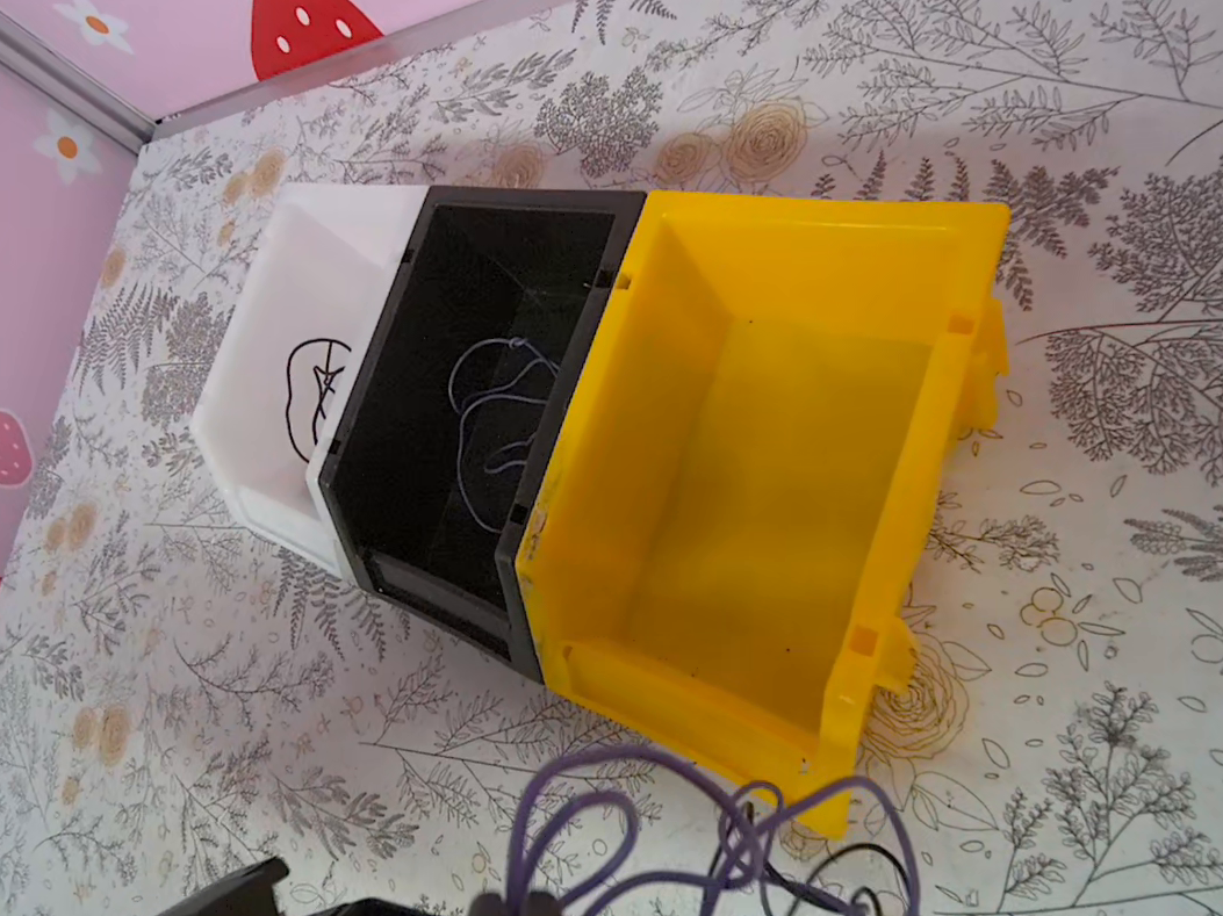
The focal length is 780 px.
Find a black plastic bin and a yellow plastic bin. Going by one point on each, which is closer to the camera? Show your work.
Black plastic bin: at (433, 464), depth ≈ 39.7 cm
Yellow plastic bin: at (798, 358), depth ≈ 32.3 cm
Depths: 32.3 < 39.7
Closer: yellow plastic bin
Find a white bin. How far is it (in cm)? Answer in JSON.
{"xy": [317, 286], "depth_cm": 45.8}
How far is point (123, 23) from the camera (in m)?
0.663
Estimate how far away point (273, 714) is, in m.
0.453
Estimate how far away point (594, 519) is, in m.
0.296
